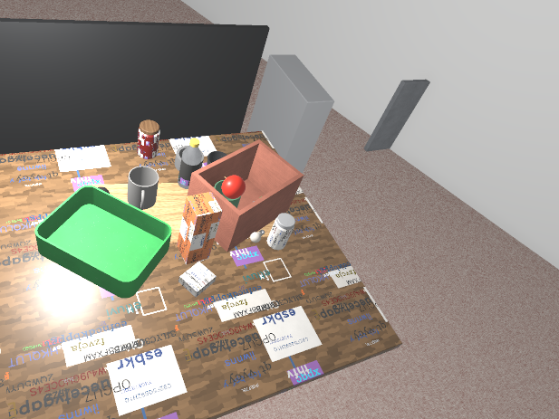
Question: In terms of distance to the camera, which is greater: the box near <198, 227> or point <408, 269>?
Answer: point <408, 269>

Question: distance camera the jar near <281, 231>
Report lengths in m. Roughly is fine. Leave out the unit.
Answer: 1.3

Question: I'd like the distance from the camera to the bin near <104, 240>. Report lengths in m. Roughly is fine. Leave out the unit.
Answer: 1.2

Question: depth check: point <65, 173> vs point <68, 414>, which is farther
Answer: point <65, 173>

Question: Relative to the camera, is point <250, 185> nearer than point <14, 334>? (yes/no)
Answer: no

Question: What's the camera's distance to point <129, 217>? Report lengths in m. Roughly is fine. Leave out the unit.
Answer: 1.3

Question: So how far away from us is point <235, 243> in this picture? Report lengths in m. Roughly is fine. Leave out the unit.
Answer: 1.3

